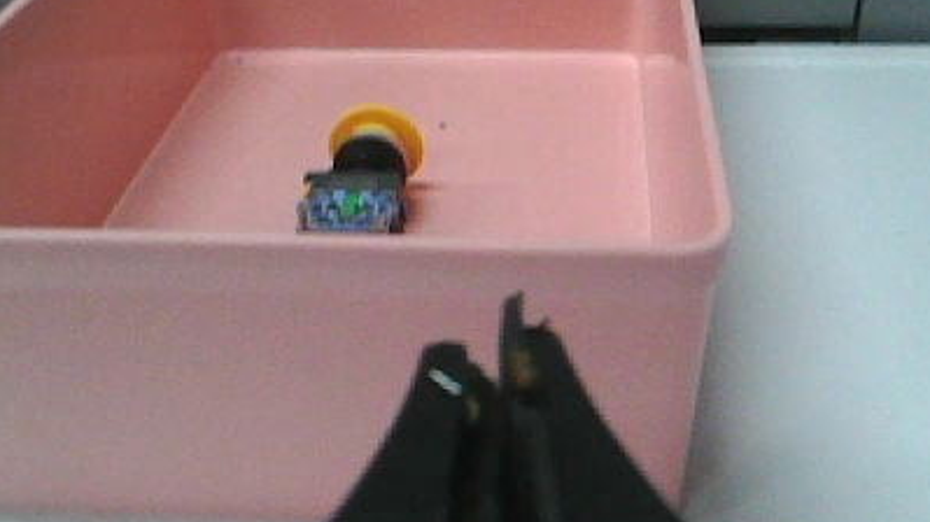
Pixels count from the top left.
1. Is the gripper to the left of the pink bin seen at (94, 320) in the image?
Nope.
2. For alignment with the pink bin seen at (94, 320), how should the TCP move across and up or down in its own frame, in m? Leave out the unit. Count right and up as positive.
(-0.103, -0.085)
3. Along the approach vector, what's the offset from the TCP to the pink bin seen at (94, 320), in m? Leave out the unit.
0.163
